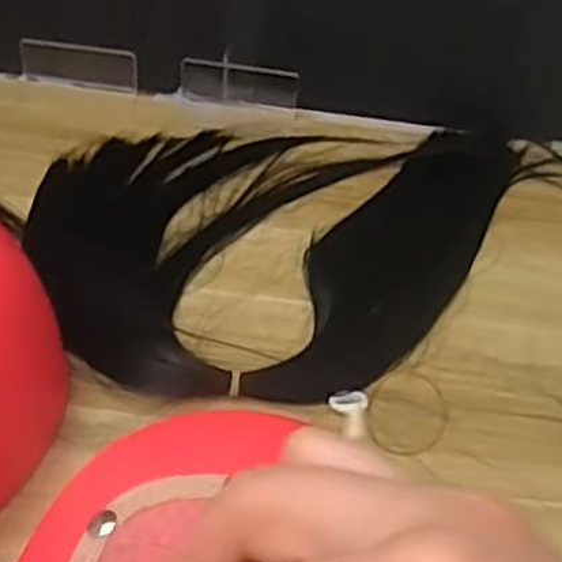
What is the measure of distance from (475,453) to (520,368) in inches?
2.32

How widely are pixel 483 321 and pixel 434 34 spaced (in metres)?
0.34

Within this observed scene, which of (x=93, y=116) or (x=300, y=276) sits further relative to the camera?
(x=93, y=116)

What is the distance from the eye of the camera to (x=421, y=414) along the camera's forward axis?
42.0cm

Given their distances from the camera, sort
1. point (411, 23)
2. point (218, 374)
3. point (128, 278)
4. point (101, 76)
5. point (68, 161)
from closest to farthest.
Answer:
point (218, 374) < point (128, 278) < point (68, 161) < point (101, 76) < point (411, 23)

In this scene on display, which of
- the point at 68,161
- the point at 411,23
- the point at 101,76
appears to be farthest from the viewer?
the point at 411,23

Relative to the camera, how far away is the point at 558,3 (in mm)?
719

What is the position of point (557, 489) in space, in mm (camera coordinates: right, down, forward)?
(133, 101, 407)

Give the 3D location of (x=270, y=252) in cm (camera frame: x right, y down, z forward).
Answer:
(-0.6, -1.7, 49.4)

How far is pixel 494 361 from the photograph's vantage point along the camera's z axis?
448mm

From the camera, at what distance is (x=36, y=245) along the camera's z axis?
47.9 centimetres

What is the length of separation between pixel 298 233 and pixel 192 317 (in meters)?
0.09

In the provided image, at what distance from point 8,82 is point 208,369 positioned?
0.929ft

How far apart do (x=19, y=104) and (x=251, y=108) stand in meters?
0.16

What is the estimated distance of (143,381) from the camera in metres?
0.42

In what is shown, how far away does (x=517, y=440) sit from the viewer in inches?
16.52

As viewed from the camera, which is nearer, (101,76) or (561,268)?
(561,268)

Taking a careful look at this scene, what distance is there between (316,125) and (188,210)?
12.6 centimetres

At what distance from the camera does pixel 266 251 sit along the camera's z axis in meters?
0.49

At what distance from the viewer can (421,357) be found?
0.45m

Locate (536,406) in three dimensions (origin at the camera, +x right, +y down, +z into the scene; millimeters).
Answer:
(130, 64, 431)

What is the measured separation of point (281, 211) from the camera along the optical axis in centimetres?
52.4

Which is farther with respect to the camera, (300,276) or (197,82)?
(197,82)
